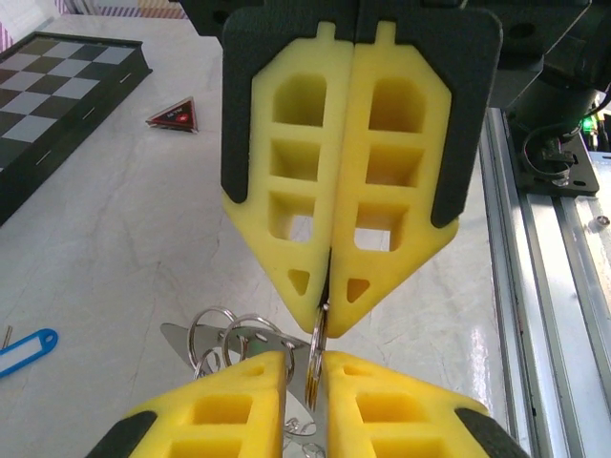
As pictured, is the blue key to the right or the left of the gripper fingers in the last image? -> left
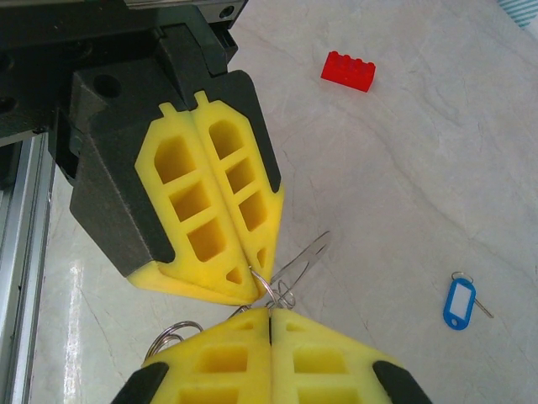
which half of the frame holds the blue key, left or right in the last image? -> right
